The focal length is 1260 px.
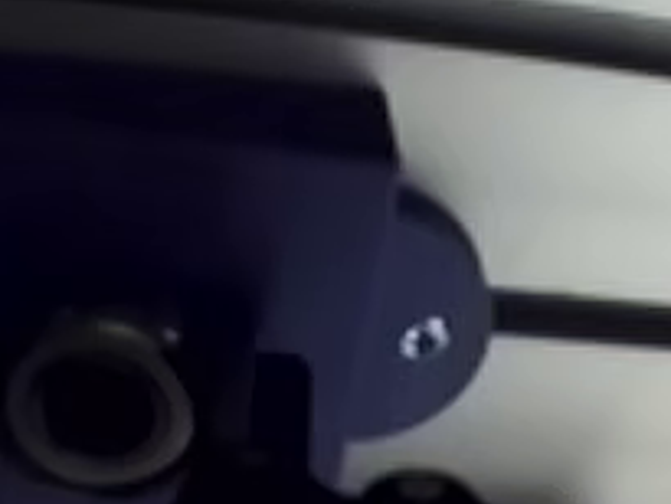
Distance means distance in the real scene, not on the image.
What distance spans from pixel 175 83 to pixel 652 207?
80 millimetres

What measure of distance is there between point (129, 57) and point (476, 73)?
0.171ft

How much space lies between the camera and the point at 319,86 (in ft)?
0.610

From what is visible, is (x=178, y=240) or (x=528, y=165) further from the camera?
(x=528, y=165)

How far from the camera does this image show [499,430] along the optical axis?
0.224m

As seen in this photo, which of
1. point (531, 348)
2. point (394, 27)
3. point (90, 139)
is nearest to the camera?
point (90, 139)

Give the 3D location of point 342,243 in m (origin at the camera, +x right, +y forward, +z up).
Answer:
(0.001, 0.174, 0.001)

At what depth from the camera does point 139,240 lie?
172 millimetres

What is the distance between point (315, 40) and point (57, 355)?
0.196 ft

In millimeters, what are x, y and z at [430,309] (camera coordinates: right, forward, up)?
(15, 198, -9)

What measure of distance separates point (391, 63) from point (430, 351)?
1.85 inches

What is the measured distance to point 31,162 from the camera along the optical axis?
165mm

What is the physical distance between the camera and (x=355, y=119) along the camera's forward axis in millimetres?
179

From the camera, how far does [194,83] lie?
0.596ft

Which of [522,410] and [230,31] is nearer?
[230,31]

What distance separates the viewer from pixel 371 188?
17.0cm

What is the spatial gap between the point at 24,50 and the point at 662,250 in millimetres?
108

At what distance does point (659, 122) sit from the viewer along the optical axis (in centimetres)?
19.4

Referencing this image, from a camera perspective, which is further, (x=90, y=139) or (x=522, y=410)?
(x=522, y=410)

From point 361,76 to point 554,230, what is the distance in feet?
0.138

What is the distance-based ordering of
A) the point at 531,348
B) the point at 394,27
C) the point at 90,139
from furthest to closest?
the point at 531,348 → the point at 394,27 → the point at 90,139

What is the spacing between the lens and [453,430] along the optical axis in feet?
0.736

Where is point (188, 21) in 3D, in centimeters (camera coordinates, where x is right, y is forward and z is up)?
(-2.2, 18.3, 3.4)
